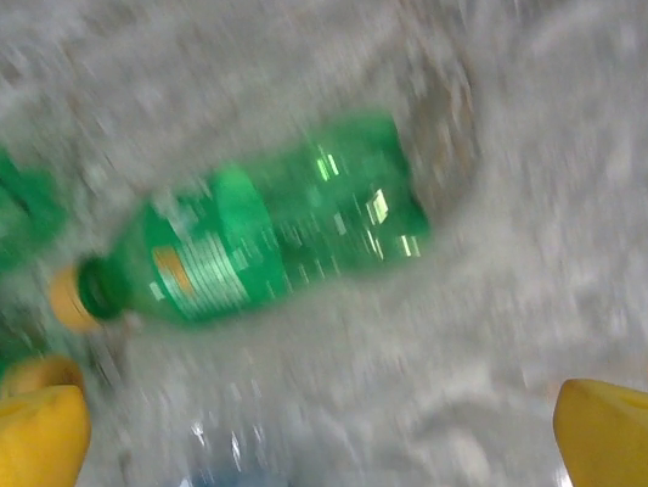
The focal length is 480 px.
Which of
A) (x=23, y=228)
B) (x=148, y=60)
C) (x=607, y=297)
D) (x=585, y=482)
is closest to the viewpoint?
(x=585, y=482)

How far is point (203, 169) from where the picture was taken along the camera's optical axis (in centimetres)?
23.5

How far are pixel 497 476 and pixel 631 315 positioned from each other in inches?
3.36

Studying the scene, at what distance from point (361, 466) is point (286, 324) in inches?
2.78

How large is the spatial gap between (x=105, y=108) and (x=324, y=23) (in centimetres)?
12.4

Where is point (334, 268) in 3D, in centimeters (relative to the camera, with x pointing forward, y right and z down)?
(17.7, 0.4, 0.9)

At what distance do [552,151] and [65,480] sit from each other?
20.1cm

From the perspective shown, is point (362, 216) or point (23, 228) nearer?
point (362, 216)

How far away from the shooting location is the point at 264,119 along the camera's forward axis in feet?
0.751

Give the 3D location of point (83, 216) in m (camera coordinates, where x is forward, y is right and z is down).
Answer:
(0.249, -0.128, -0.015)

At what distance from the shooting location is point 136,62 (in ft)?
0.807

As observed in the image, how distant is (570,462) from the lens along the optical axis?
0.091 metres

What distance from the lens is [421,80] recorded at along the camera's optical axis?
0.700ft

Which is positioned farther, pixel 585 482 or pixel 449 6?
pixel 449 6

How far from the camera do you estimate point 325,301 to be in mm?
219

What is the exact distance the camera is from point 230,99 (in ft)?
0.766

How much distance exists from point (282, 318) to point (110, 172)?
12.0 cm

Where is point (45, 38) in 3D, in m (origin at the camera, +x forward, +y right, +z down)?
(0.259, -0.157, -0.116)

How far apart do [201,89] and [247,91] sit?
0.083ft

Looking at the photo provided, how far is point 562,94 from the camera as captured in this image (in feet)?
0.657

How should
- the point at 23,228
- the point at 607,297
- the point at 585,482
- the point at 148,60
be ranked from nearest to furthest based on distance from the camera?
the point at 585,482 < the point at 607,297 < the point at 23,228 < the point at 148,60

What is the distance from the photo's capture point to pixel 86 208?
0.248 metres

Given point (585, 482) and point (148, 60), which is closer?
point (585, 482)
